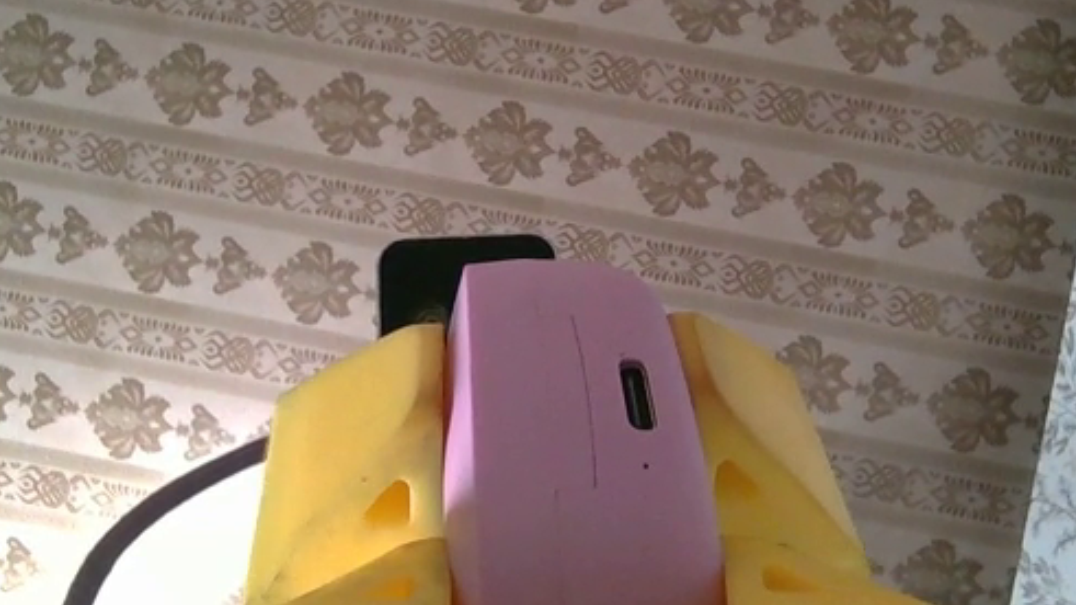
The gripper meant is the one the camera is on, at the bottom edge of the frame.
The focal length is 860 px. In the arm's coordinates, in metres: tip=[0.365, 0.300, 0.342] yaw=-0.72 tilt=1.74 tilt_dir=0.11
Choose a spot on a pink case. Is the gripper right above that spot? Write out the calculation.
Pink case: at (579, 511)
Going straight down, the gripper lands at: (584, 584)
Offset right in the image ≈ 0.007 m
Offset up in the image ≈ -0.018 m (measured parallel to the ground, though from here the point appears above the landing spot)
Image right, in the arm's axes = (cos(yaw), sin(yaw)) = (cos(-0.72), sin(-0.72)) = (0.752, -0.659)
Image up, in the arm's axes = (-sin(yaw), cos(yaw)) = (0.659, 0.752)
Move = offset right × image right + offset up × image up = 0.007 × (0.752, -0.659) + (-0.018) × (0.659, 0.752) = (-0.007, -0.018) m
Target = tip + move = (0.365, 0.300) + (-0.007, -0.018) = (0.358, 0.282) m
Distance to move = √((-0.007)² + (-0.018)²) = 0.019 m
Lined up (within 0.02 m)? 0.019 < 0.02, so yes
